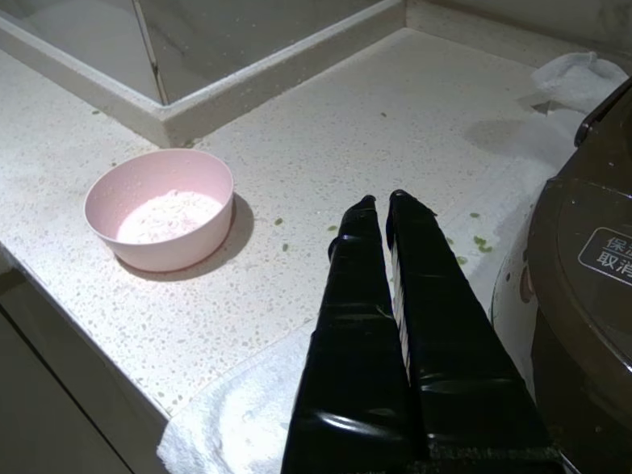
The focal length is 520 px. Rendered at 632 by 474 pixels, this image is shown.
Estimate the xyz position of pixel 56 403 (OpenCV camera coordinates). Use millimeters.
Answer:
(-308, 199, 641)

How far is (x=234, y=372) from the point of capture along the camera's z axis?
1.165 feet

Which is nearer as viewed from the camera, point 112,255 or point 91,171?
point 112,255

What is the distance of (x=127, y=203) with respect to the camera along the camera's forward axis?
1.564 feet

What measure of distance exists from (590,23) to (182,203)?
50.8 cm

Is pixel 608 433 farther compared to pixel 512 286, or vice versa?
pixel 512 286

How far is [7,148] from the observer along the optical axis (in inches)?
22.69

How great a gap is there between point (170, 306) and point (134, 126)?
257 mm

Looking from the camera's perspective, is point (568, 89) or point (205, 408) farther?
point (568, 89)

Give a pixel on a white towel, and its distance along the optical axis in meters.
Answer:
[235,428], 0.326 meters

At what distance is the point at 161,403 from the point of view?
0.35 m

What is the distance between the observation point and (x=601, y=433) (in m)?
0.14

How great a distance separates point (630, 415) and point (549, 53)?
604 millimetres

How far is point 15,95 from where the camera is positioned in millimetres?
660

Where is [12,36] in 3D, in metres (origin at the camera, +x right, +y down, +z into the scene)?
(-0.392, -0.259, 0.699)

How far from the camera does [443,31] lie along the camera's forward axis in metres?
0.71

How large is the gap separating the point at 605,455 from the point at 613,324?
1.52 inches

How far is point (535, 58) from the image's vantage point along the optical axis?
63.8 cm

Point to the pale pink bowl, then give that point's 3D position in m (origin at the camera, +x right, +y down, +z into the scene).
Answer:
(161,210), at (-0.140, -0.024, 0.483)
